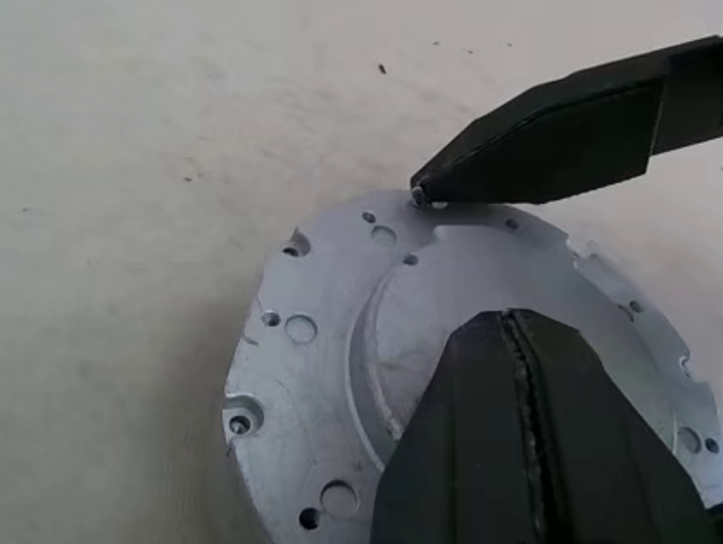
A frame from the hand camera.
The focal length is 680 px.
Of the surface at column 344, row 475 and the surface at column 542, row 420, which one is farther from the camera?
The surface at column 344, row 475
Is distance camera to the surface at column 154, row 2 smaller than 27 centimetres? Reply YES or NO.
YES
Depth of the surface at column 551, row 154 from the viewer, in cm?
13.3 centimetres
